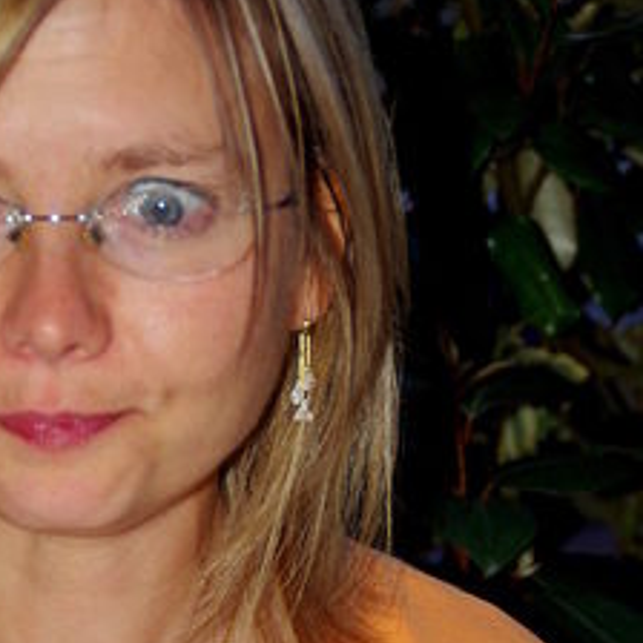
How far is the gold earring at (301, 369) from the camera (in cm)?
125.3
